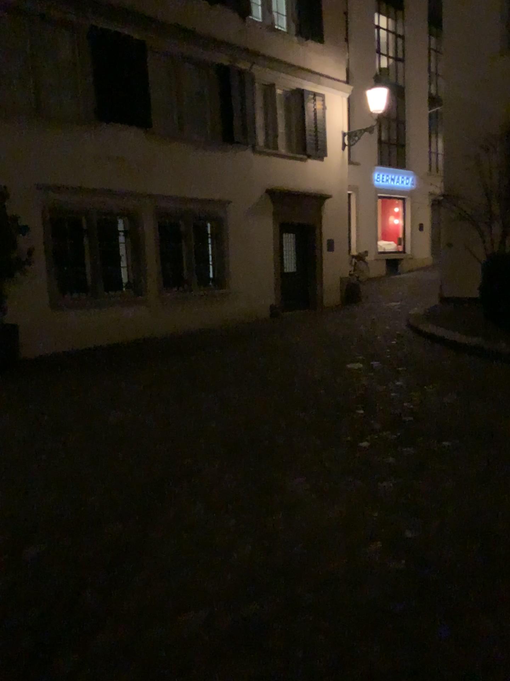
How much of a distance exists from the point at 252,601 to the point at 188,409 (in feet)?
9.18

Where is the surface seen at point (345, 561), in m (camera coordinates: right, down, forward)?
(0.40, 0.99, 2.41)

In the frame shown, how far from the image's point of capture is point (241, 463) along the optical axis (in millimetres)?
3586

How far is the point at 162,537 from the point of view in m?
2.73

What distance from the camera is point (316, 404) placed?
4.79 metres

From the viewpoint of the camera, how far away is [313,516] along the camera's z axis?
283cm

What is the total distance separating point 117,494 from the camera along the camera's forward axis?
10.6ft

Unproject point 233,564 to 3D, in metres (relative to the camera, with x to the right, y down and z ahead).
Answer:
(-0.09, 1.01, 2.45)

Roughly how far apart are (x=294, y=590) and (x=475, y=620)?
671 millimetres

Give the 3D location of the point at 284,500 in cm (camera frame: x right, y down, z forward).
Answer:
(16, 91, 303)

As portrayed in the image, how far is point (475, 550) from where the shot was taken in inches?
95.2

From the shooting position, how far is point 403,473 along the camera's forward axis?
10.7 feet

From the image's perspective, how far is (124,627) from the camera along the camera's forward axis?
2086mm

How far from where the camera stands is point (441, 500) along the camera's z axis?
2908 mm
